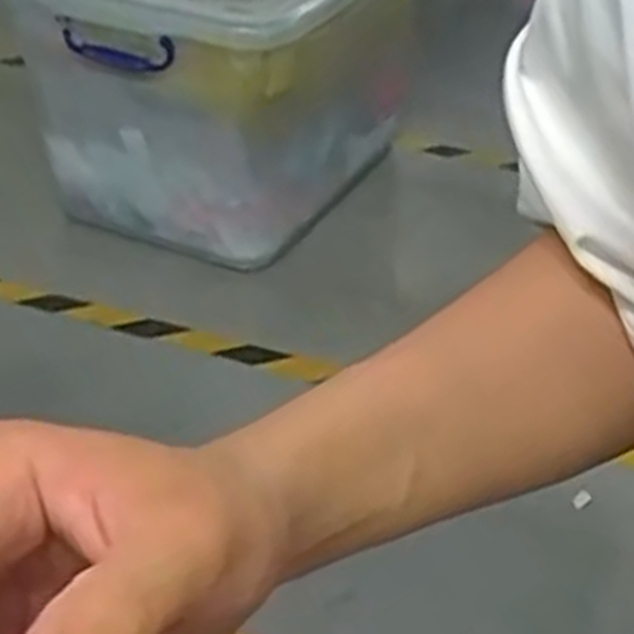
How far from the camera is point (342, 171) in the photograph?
1.87 meters

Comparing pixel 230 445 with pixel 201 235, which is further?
pixel 201 235

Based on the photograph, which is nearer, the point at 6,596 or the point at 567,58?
the point at 6,596

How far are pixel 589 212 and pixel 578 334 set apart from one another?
1.75 inches

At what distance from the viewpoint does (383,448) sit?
13.79 inches

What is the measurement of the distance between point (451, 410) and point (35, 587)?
0.15 m

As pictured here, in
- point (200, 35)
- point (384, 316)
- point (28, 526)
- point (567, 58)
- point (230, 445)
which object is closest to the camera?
point (28, 526)

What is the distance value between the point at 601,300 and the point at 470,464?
81mm

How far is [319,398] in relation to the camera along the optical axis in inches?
13.79

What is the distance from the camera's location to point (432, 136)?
6.801ft

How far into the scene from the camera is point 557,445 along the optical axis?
39.9cm

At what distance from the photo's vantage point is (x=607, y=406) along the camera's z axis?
0.41 metres

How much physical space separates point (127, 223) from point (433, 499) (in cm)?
143.5

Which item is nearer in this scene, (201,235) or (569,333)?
(569,333)

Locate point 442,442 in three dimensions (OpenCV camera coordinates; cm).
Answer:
(4.2, 4.2, 36.8)

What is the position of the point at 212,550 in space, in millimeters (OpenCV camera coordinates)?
(-24, 55, 256)

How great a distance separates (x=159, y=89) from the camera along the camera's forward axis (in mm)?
1570

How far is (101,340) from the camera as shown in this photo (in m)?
1.61

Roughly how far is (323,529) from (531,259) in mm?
145

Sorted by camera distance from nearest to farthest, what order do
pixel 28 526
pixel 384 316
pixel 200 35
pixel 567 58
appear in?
pixel 28 526 → pixel 567 58 → pixel 200 35 → pixel 384 316

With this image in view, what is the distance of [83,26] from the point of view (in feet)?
5.23

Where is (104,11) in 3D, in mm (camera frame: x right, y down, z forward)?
(-300, -432, 1603)

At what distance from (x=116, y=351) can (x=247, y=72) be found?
437mm
